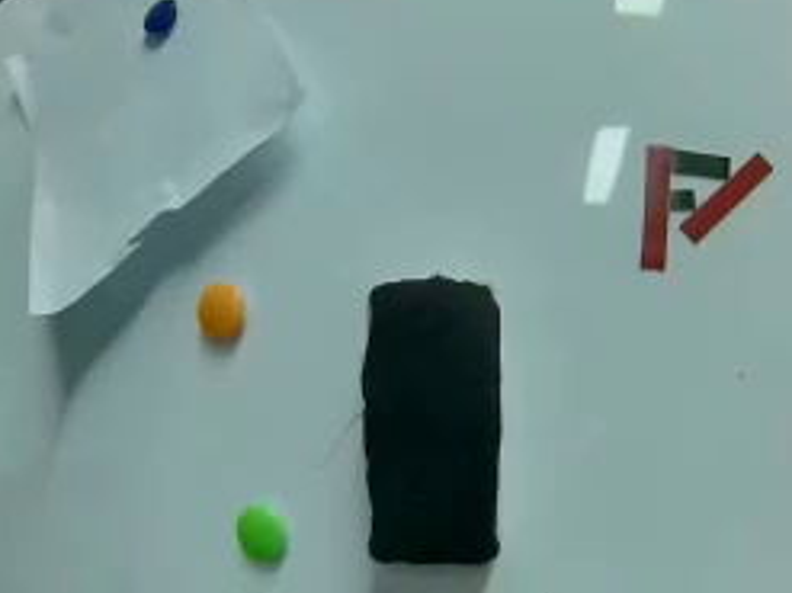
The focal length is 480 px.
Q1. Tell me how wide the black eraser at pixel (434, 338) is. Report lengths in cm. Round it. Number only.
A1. 5

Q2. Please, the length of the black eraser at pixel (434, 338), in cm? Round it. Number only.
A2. 11

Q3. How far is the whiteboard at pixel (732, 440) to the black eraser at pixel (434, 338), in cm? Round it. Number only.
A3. 13

